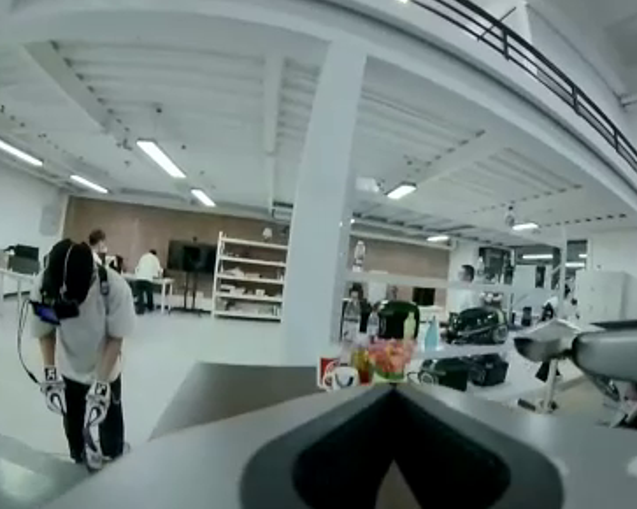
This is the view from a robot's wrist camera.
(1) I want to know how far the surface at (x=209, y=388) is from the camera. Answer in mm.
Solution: 756 millimetres
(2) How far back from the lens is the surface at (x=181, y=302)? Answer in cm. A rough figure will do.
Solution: 542 centimetres
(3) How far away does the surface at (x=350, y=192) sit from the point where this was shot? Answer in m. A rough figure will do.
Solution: 1.26 metres
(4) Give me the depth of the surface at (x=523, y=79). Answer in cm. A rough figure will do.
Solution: 128 centimetres
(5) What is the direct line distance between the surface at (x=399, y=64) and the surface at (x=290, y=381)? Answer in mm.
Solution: 1592 millimetres
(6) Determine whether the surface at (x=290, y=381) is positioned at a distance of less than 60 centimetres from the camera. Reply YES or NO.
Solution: NO
